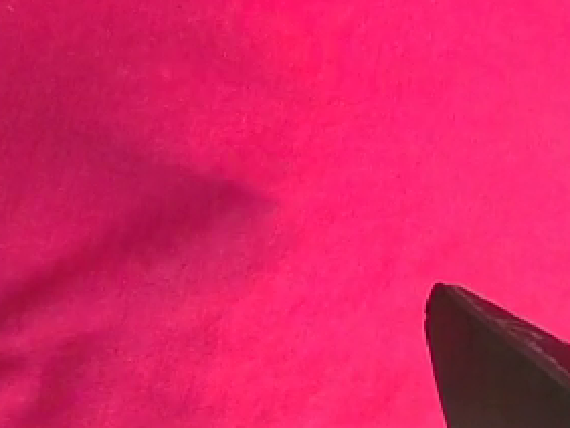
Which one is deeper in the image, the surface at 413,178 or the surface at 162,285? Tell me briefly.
the surface at 413,178
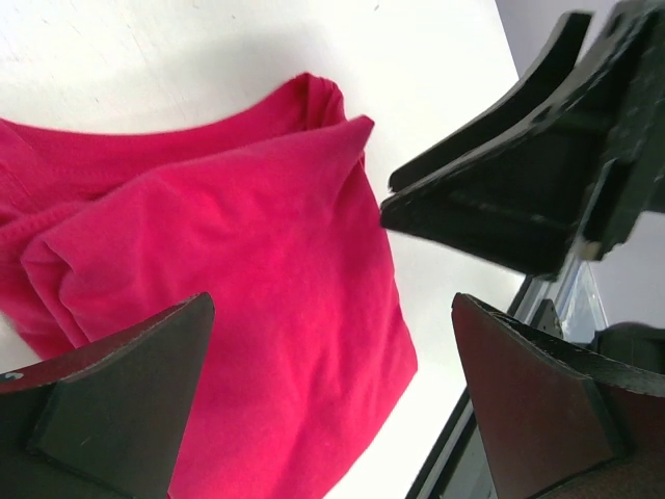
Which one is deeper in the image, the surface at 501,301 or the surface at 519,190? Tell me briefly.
the surface at 501,301
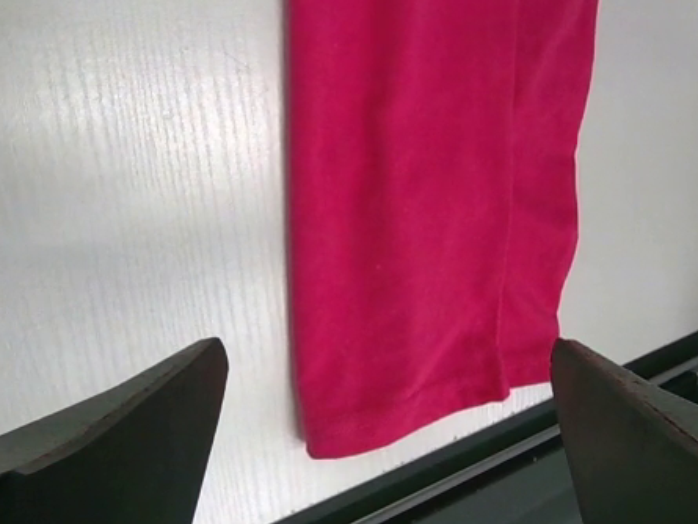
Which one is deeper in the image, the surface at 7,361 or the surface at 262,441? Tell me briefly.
the surface at 262,441
